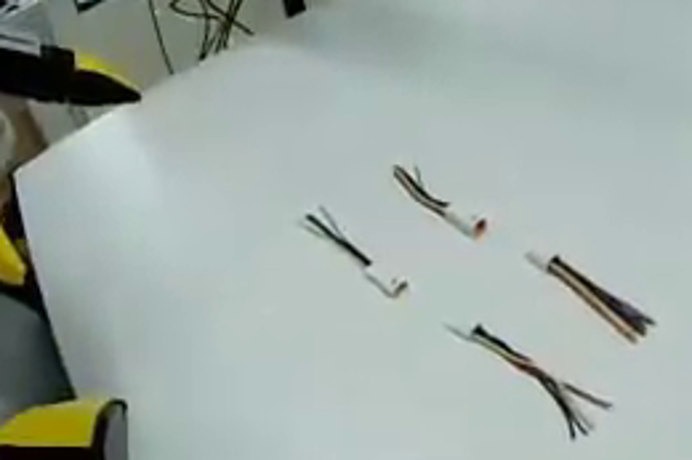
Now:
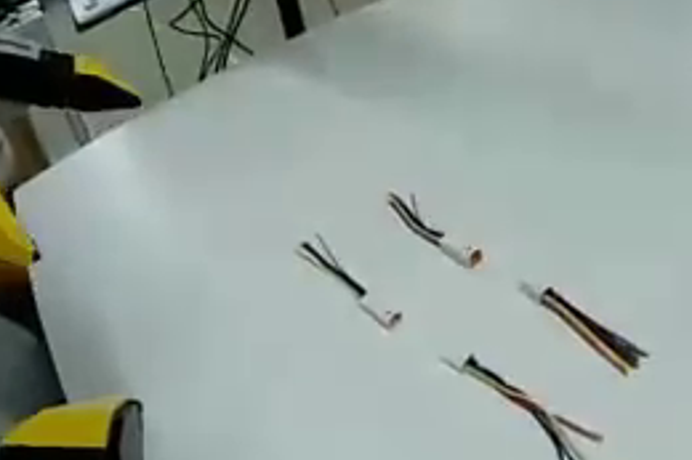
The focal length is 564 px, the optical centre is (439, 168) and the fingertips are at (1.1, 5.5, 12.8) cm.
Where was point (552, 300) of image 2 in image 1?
[558, 268]
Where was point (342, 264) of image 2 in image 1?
[346, 234]
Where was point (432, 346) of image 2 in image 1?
[438, 315]
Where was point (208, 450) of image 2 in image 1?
[205, 433]
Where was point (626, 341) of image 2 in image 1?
[634, 309]
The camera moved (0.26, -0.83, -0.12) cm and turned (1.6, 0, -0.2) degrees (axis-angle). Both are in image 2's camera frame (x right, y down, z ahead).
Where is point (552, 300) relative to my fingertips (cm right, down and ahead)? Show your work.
Match in image 1: (558, 268)
Lens distortion: too large to triangulate
Depth by eye ≈ 29.6 cm
Right of the camera ≈ 6.1 cm
Down from the camera ≈ 7.2 cm
Offset = (right, down, depth) − fingertips = (6.1, 7.2, 29.6) − (1.1, 5.5, 12.8) = (5.0, 1.7, 16.8) cm
Between the fingers? no
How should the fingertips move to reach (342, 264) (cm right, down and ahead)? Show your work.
Match in image 1: (346, 234)
Lens distortion: too large to triangulate
Depth by eye ≈ 34.3 cm
Right of the camera ≈ -6.0 cm
Down from the camera ≈ 6.0 cm
Offset = (right, down, depth) − fingertips = (-6.0, 6.0, 34.3) − (1.1, 5.5, 12.8) = (-7.1, 0.5, 21.5) cm
Between the fingers? no
